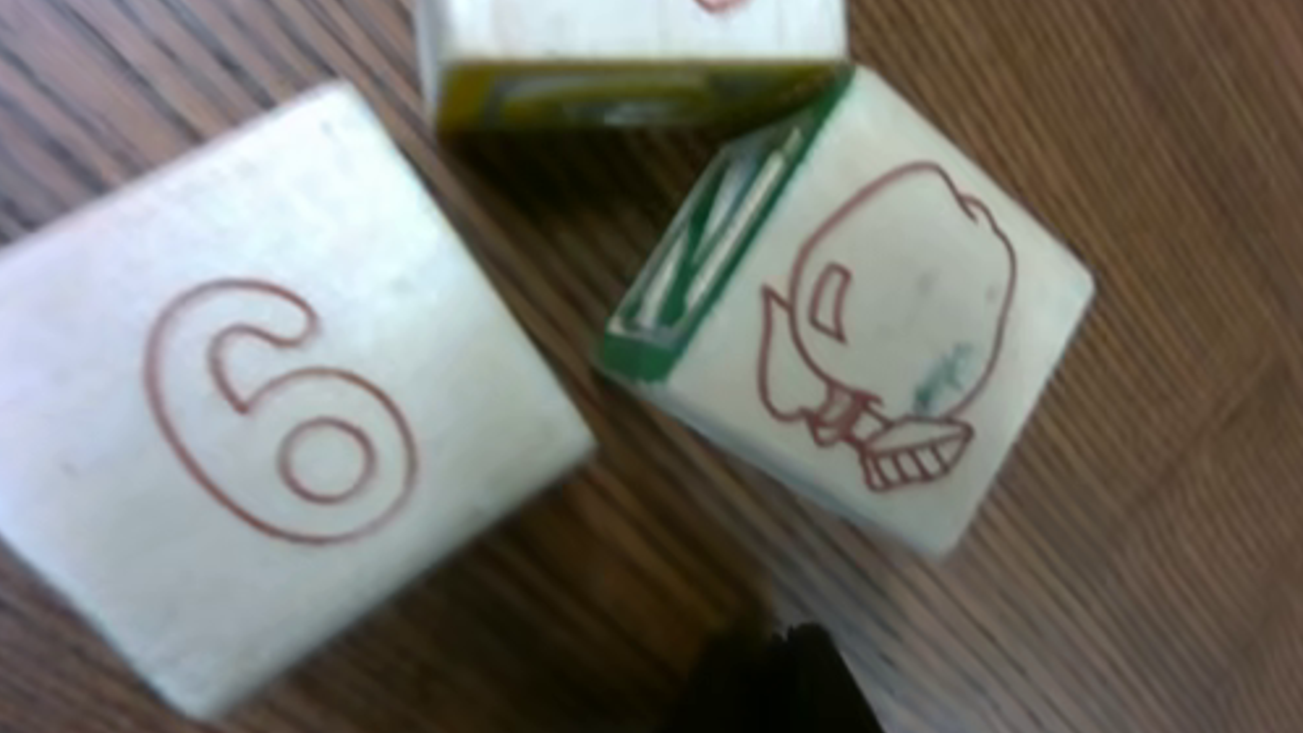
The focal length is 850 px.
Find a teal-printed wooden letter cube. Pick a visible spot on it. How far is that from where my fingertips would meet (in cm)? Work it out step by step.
Where the fingertips would meet: at (764, 672), depth ≈ 9.5 cm
Teal-printed wooden letter cube: at (851, 315), depth ≈ 6.6 cm
Ahead = object depth - fingertip depth = 6.6 - 9.5 = -2.9 cm
Right of the fingertips ≈ 0.7 cm
Down from the fingertips ≈ -3.8 cm
Distance = sqrt(ahead^2 + right^2 + down^2) = sqrt((-2.9)^2 + 0.7^2 + (-3.8)^2) = 4.8 cm
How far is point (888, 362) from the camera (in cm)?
6.8
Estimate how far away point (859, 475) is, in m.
0.068
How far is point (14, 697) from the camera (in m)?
0.072
